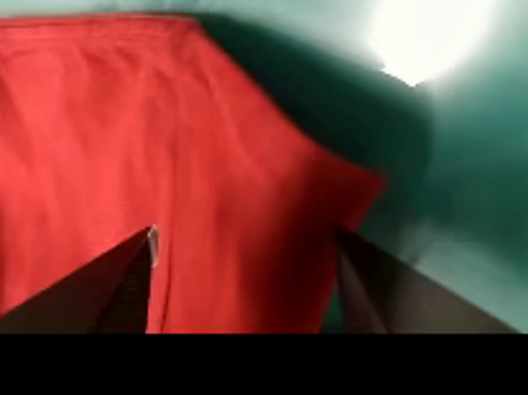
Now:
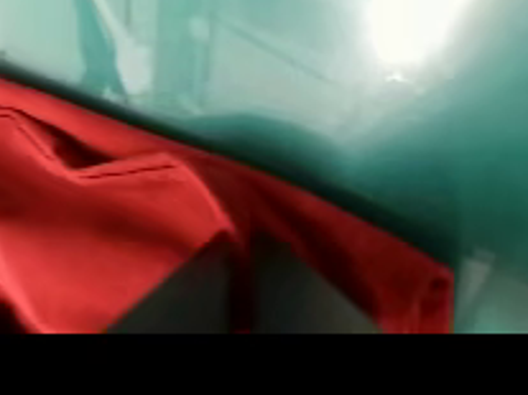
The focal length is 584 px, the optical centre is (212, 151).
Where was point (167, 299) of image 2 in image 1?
on the gripper
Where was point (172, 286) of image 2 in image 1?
on the gripper
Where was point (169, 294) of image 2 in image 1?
on the gripper
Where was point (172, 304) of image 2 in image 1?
on the gripper
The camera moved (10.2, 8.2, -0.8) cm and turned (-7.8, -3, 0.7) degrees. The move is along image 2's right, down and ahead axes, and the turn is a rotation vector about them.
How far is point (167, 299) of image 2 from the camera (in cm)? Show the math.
Match in image 1: it moves with the camera, so can't triangulate
Depth ≈ 11.7 cm
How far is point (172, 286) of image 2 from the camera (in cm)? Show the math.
Match in image 1: it moves with the camera, so can't triangulate
Depth ≈ 12.3 cm
